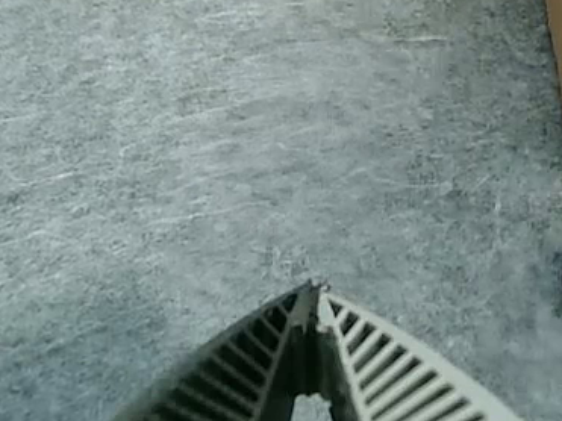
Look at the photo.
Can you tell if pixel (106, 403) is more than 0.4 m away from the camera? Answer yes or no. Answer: no
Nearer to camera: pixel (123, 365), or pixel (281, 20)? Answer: Pixel (123, 365) sits closer.
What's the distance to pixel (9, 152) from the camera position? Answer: Roughly 0.219 m.
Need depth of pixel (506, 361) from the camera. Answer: About 0.180 m from the camera.
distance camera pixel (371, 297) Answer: It's about 0.190 m away.
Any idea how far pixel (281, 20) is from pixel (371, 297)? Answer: It comes to 0.110 m.
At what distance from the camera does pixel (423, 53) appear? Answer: I'd say 0.235 m.
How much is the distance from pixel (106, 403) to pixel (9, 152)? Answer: About 0.086 m apart.
